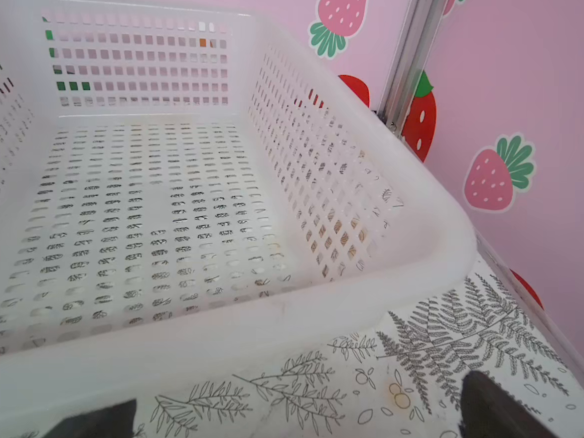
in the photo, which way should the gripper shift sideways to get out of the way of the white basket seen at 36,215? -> Right
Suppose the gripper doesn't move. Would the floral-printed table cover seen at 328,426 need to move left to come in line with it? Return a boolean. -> True
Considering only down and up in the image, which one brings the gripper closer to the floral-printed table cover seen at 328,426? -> Down
